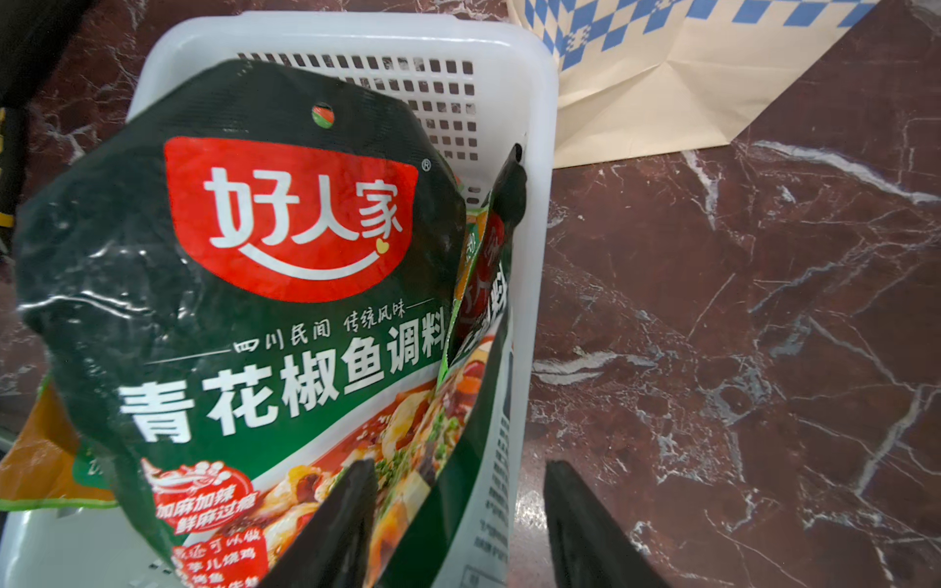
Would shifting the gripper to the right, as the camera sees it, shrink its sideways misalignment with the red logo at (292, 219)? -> no
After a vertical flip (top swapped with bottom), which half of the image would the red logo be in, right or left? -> left
